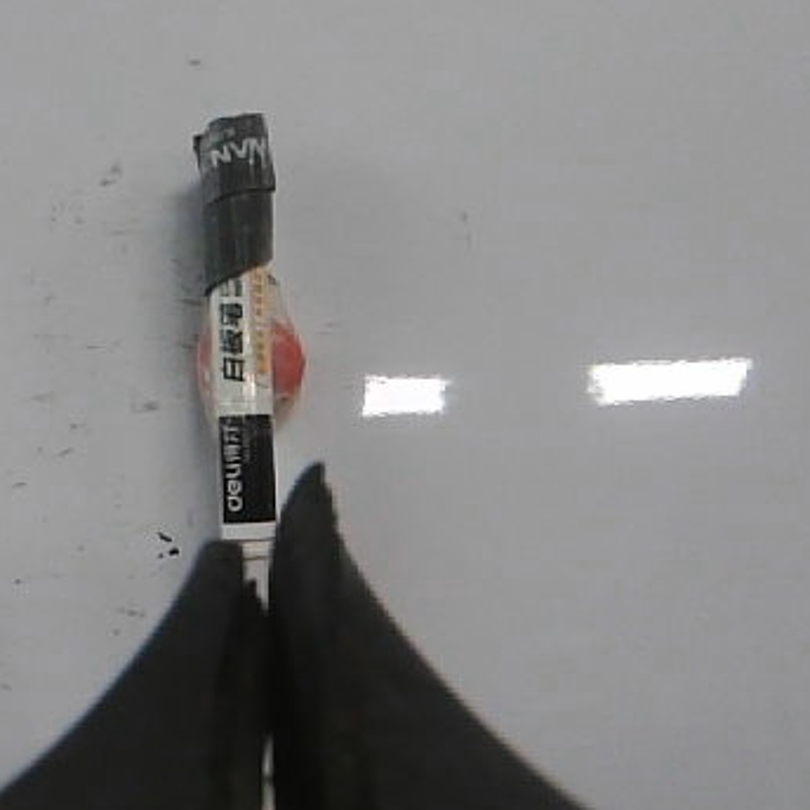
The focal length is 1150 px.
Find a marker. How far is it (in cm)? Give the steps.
Position in the image: (236, 168)
Edges: (231, 117), (256, 559)
Size in the image = sqrt((256 - 231)^2 + (559 - 117)^2) = 443 px
True size ≈ 11.8 cm
Depth = focal length * true size / size in the image = 1150 * 11.8 / 443 = 30.6 cm
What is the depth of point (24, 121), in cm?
33.9
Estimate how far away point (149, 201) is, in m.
0.34
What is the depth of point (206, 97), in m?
0.34
